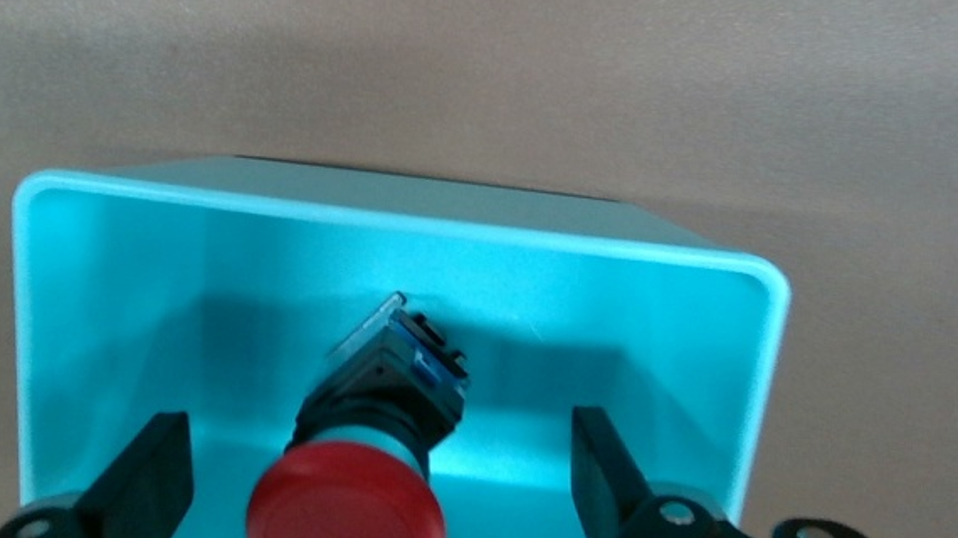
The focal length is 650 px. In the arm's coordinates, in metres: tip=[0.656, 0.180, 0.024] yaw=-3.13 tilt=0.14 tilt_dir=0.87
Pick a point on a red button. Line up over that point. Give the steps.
Red button: pixel (340, 508)
Where the gripper would land: (384, 425)
Offset right in the image ~ -0.001 m
Offset up in the image ~ 0.010 m (measured in the arm's xy plane; from this camera angle, the point appears below the landing spot)
Image right, in the arm's axes = (cos(yaw), sin(yaw)) = (cos(-3.13), sin(-3.13)) = (-1.000, -0.012)
Image up, in the arm's axes = (-sin(yaw), cos(yaw)) = (0.012, -1.000)
Move = offset right * image right + offset up * image up = -0.001 * (-1.000, -0.012) + 0.010 * (0.012, -1.000) = (0.001, -0.010) m
Target = tip + move = (0.656, 0.180) + (0.001, -0.010) = (0.657, 0.170) m
Distance to move = sqrt(0.001**2 + (-0.010)**2) = 0.010 m
Lined up to begin with (within 0.02 m)? 0.010 < 0.02, so yes
